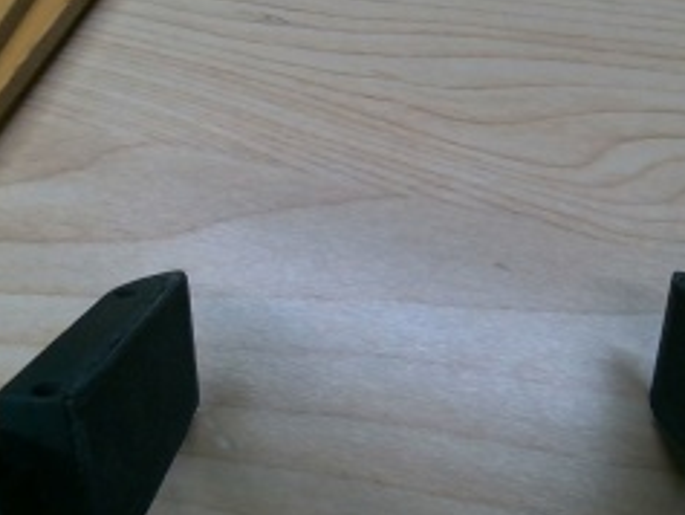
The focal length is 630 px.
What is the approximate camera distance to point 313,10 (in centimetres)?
15.1

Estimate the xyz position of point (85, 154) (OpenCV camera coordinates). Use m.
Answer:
(-0.053, -0.021, 0.134)

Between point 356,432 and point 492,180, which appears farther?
point 492,180

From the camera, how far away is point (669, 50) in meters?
0.138

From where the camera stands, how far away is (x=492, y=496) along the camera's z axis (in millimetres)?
94

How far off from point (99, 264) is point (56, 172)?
1.03 inches

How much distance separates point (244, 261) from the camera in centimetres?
11.9

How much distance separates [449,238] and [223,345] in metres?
0.046

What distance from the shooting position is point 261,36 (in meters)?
0.148

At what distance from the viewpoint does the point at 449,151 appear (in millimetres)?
128

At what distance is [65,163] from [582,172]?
0.106 meters

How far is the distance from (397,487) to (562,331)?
39 millimetres

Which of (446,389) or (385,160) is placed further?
(385,160)

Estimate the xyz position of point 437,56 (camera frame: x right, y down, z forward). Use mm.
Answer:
(21, -45, 141)

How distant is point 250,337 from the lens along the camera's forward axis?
11.1cm

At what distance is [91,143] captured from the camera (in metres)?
0.136

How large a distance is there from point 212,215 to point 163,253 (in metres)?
0.012

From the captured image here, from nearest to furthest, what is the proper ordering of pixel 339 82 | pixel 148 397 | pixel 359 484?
pixel 148 397 < pixel 359 484 < pixel 339 82

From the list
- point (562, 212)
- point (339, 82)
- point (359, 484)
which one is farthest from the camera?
point (339, 82)

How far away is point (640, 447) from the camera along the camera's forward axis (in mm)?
96

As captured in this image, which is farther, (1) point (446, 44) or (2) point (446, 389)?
(1) point (446, 44)

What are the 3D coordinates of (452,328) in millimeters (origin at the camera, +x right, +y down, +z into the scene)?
(19, 12, 109)
